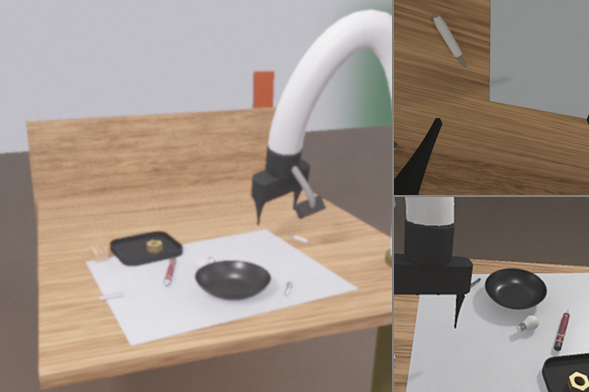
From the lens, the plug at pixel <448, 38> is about 15.2cm away.
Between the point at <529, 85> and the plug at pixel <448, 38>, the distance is 10.0cm.
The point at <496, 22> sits 13.6cm from the camera.
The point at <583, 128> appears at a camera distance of 25.3cm.
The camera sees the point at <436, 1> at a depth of 13.6cm.
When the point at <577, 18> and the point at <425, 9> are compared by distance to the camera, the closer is the point at <577, 18>.
